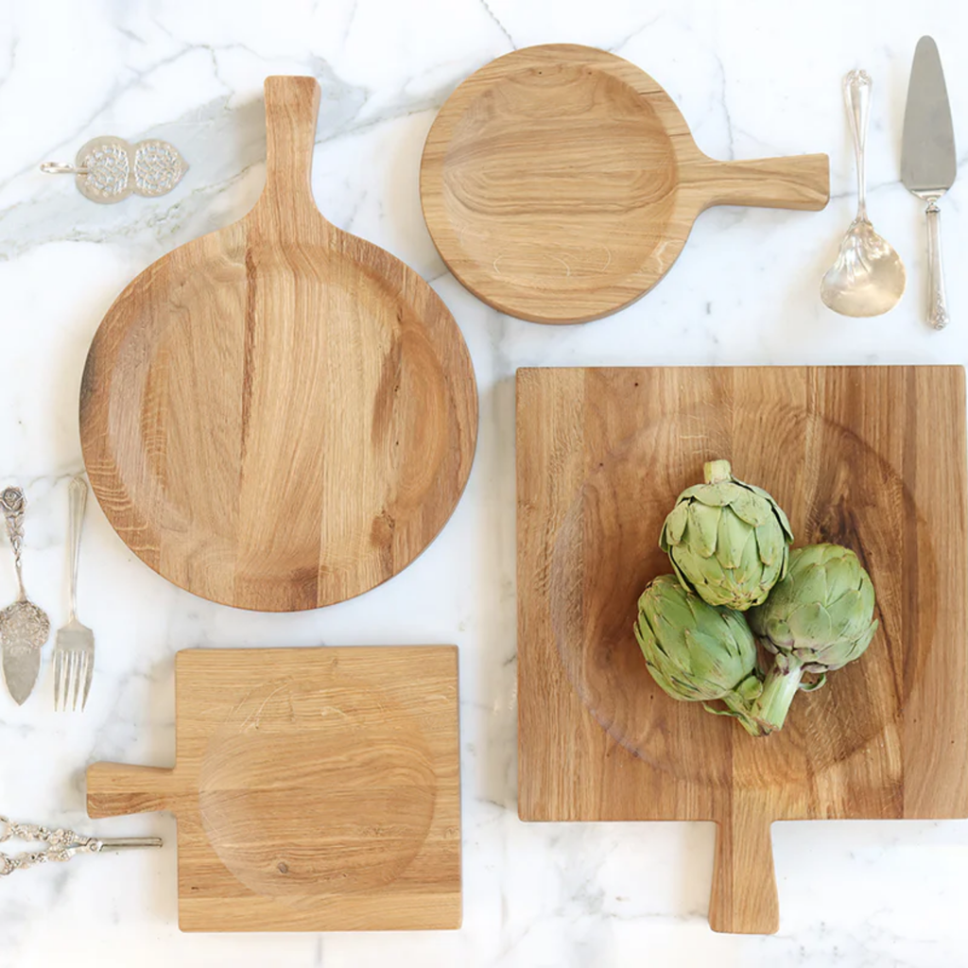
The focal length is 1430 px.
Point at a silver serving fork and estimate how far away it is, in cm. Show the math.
Position in the image: (74, 631)
Edges: (72, 707), (77, 475)
Size in pixels = sqrt((77 - 72)^2 + (707 - 475)^2) = 232 px
Actual size: about 20.4 cm
Depth = focal length * actual size / size in pixels = 1430 * 20.4 / 232 = 125.7 cm
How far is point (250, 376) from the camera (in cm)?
123.5
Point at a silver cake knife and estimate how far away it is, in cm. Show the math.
Position in the image: (930, 159)
Edges: (924, 37), (936, 327)
Size in pixels = sqrt((936 - 924)^2 + (327 - 37)^2) = 290 px
Actual size: about 25.2 cm
Depth = focal length * actual size / size in pixels = 1430 * 25.2 / 290 = 124.3 cm
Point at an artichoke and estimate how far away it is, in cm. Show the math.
Position in the image: (812, 623)
Edges: (764, 728), (847, 548)
Size in pixels = sqrt((847 - 764)^2 + (728 - 548)^2) = 198 px
Actual size: about 15.7 cm
Depth = focal length * actual size / size in pixels = 1430 * 15.7 / 198 = 113.4 cm
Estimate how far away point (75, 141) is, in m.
1.27
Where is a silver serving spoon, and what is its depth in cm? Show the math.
Position in the image: (862, 245)
Edges: (856, 71), (864, 315)
Size in pixels = sqrt((864 - 856)^2 + (315 - 71)^2) = 244 px
Actual size: about 21.0 cm
Depth = focal length * actual size / size in pixels = 1430 * 21.0 / 244 = 123.1 cm
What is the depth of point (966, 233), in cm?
125.0
